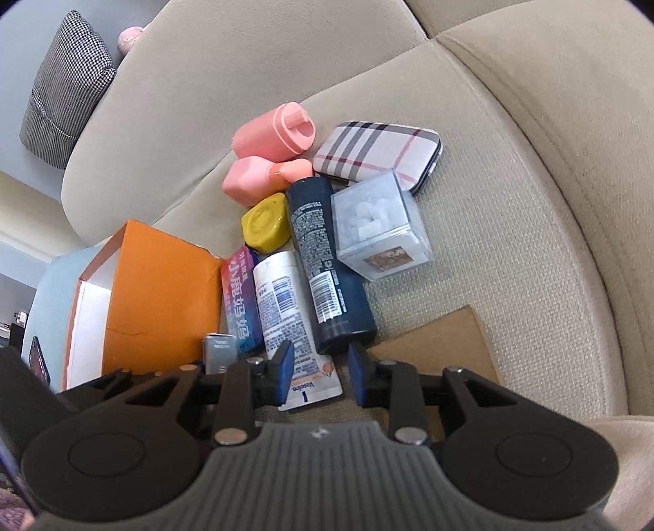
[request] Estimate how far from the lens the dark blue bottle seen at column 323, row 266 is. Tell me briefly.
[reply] Looks like 18.8 cm.
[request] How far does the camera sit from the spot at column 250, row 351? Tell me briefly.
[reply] Depth: 22.6 cm.
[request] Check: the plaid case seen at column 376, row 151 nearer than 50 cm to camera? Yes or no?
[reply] Yes.
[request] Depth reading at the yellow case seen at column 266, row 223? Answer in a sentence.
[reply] It's about 25.1 cm away.
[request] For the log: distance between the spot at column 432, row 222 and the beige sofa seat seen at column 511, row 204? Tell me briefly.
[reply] 5.5 cm
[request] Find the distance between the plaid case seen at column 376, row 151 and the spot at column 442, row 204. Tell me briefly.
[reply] Straight line: 6.1 cm.
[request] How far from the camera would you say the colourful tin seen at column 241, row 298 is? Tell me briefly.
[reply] About 24.4 cm.
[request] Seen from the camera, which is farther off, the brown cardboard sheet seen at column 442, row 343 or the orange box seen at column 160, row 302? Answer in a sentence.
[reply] The orange box is deeper.
